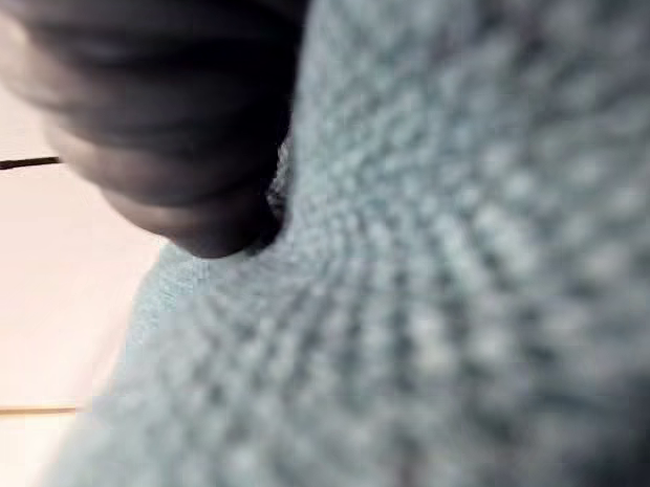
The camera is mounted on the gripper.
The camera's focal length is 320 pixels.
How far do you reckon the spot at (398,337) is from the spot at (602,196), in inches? Around 1.7 inches.
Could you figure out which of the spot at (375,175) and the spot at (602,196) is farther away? The spot at (375,175) is further.
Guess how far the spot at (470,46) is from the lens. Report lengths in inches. It's 2.6 inches away.
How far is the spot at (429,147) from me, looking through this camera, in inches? 3.0 inches from the camera.
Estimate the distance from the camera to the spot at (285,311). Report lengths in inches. The spot at (285,311) sits about 3.1 inches away.
